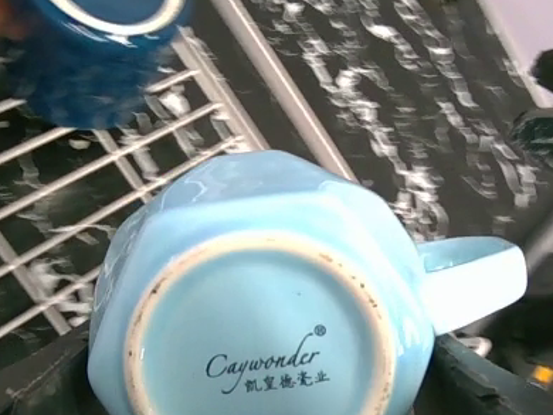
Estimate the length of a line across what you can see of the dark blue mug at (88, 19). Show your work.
True span ≈ 7.9 cm
Edge pixels: (12, 16), (182, 24)
Span in the image = √((182 − 12)² + (24 − 16)²) = 170 px
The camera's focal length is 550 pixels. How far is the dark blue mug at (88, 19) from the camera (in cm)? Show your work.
Distance from the camera = focal length × true span ÷ span in the image = 550 × 7.9 ÷ 170 = 25.6 cm
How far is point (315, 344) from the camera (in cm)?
9.6
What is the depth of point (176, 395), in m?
0.096
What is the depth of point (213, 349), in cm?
9.6
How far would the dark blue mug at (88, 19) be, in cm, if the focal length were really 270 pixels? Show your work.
Distance from the camera = focal length × true span ÷ span in the image = 270 × 7.9 ÷ 170 = 12.5 cm
